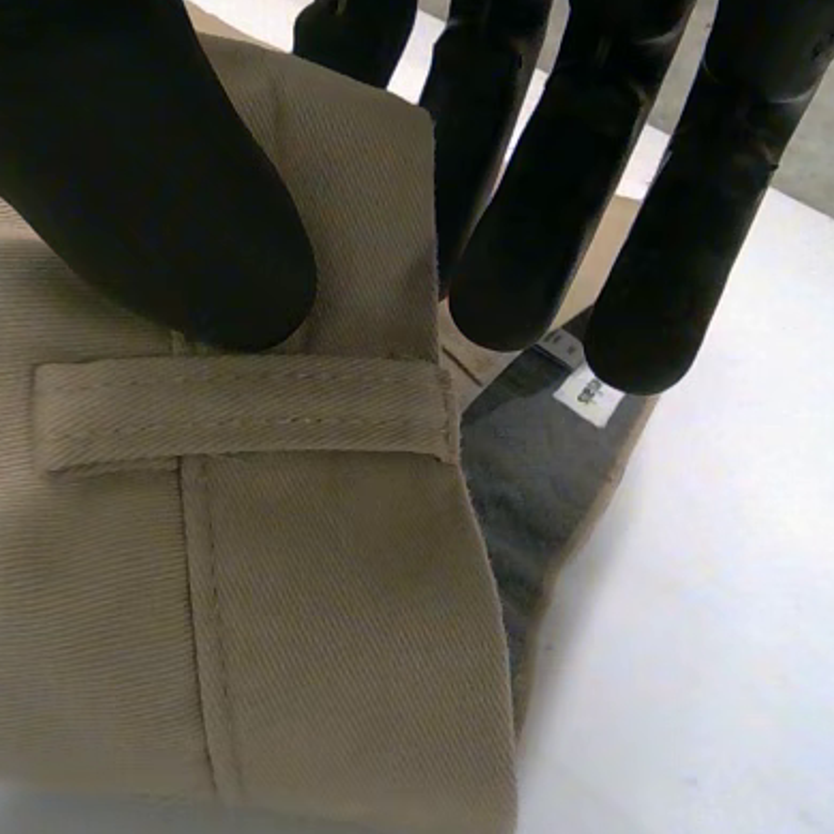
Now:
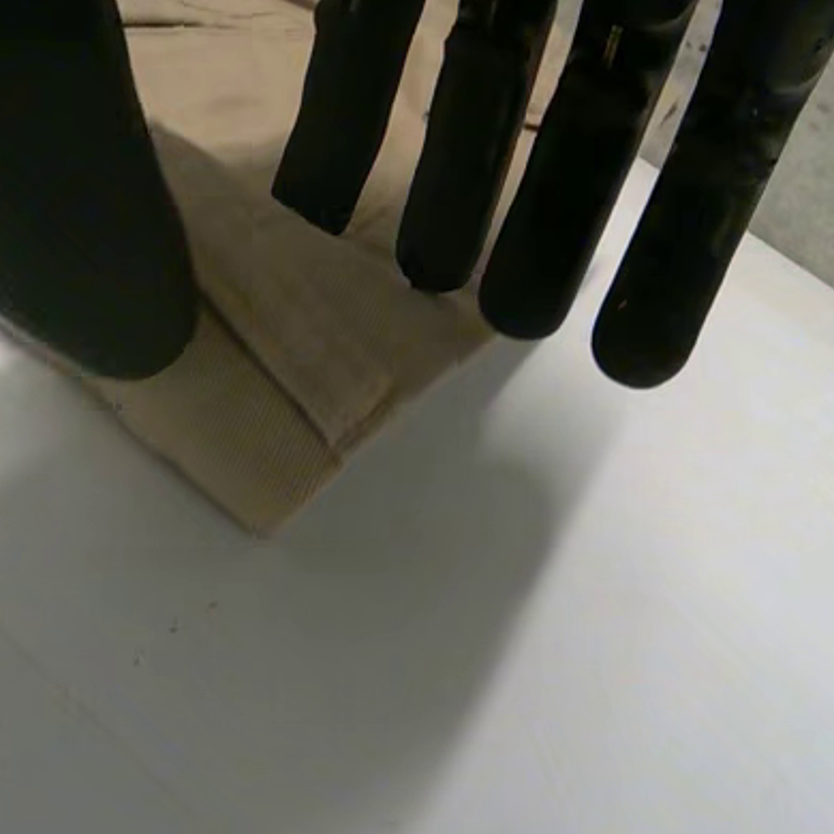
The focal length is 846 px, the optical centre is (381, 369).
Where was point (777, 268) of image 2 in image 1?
out of view
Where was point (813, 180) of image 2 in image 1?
out of view
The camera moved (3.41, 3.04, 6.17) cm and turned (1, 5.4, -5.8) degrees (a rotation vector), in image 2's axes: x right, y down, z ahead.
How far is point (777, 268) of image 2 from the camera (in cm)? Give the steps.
Same point in image 1: out of view, so can't triangulate
Estimated depth ≈ 50.1 cm
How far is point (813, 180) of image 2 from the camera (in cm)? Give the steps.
Same point in image 1: out of view, so can't triangulate
Estimated depth ≈ 52.7 cm
